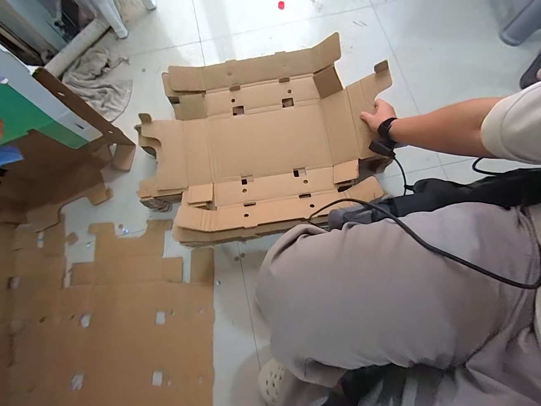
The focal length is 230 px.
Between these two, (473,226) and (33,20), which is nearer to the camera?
(473,226)

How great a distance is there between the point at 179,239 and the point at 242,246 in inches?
8.61

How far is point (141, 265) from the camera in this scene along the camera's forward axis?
2.725 feet

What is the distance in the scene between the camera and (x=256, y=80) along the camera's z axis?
2.827 feet

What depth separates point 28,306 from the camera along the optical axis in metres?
0.802

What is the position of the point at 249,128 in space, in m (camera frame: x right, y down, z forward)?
(-0.073, -0.263, 0.814)

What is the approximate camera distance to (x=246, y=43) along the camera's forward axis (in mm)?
1235

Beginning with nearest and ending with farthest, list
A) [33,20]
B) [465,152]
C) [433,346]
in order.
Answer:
[433,346] < [465,152] < [33,20]

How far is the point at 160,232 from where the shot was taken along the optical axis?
0.850 metres

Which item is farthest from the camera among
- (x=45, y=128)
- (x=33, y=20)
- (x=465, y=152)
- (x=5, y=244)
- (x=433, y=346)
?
(x=33, y=20)

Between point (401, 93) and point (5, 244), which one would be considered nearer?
point (5, 244)

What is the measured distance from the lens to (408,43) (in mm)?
1092

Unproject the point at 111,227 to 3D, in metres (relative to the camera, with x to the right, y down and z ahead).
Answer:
(-0.597, 0.090, 0.867)

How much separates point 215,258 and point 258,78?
675mm

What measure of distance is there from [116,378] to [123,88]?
1.140m

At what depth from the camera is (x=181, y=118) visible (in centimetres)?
84.9

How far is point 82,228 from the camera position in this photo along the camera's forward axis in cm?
87.8

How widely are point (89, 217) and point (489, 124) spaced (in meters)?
1.165

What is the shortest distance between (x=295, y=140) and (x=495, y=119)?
538mm

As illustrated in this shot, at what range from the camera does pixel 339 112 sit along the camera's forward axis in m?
0.776

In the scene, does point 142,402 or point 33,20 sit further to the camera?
point 33,20

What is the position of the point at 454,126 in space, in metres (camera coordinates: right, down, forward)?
(0.355, -0.148, 0.447)

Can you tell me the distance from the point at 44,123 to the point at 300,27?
114.3 centimetres
